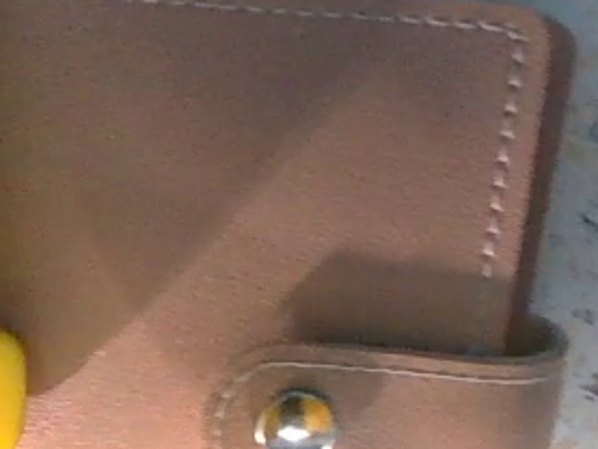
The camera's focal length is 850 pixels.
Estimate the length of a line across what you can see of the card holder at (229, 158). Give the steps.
True span ≈ 7.3 cm
Opposite edges: (1, 324), (563, 336)
Span in the image = √((563 − 1)² + (336 − 324)²) = 562 px
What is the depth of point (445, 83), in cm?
9.7
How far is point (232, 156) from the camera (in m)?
0.100
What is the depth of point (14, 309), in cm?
10.9
